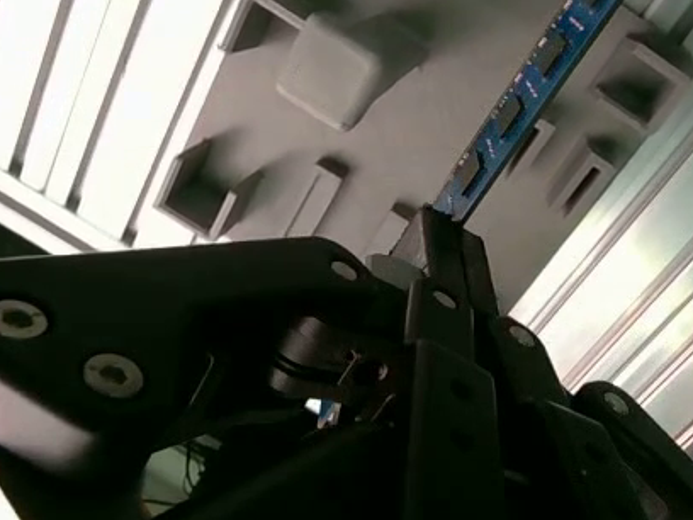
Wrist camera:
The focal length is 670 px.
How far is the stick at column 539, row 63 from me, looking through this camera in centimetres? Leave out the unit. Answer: 16.9
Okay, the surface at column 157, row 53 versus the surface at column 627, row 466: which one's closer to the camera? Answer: surface at column 627, row 466
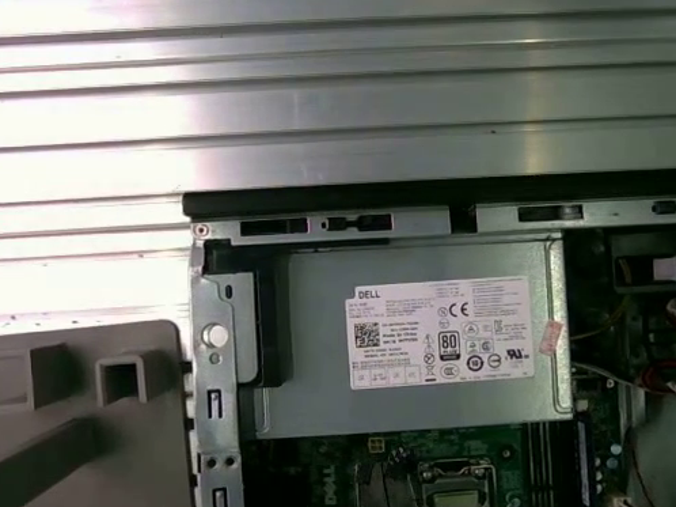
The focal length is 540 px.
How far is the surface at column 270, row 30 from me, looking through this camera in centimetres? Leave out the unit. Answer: 39.2
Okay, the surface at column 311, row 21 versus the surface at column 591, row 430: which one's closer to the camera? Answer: surface at column 591, row 430
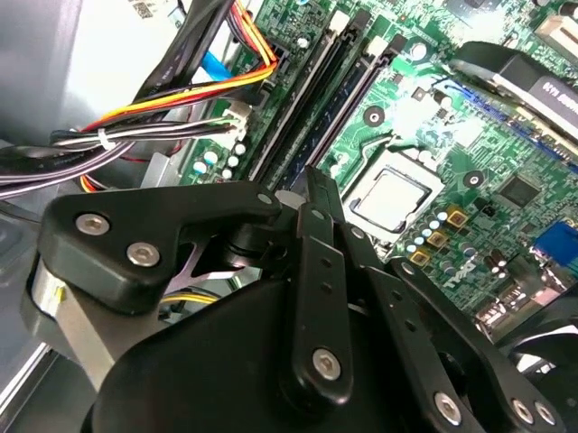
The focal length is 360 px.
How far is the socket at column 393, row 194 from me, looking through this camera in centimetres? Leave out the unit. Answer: 22.0
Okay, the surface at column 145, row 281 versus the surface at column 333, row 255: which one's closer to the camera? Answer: surface at column 145, row 281
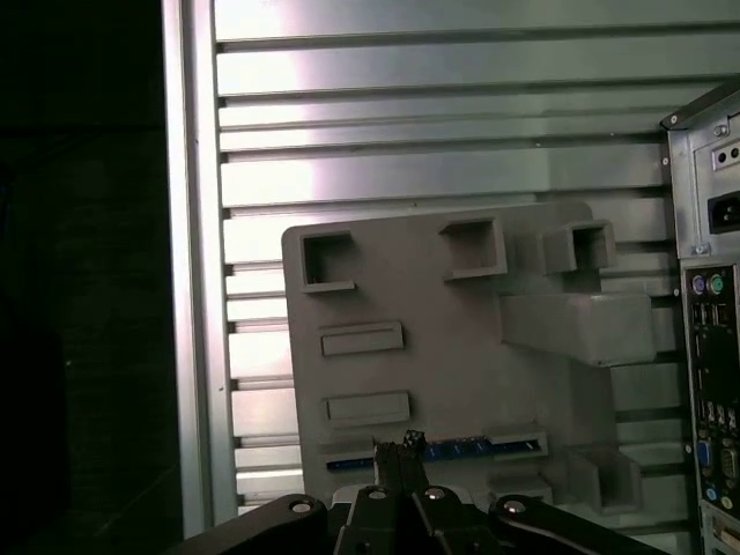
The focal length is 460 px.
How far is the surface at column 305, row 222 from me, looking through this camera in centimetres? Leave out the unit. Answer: 32.0
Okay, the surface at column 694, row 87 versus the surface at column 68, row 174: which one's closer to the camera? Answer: surface at column 694, row 87
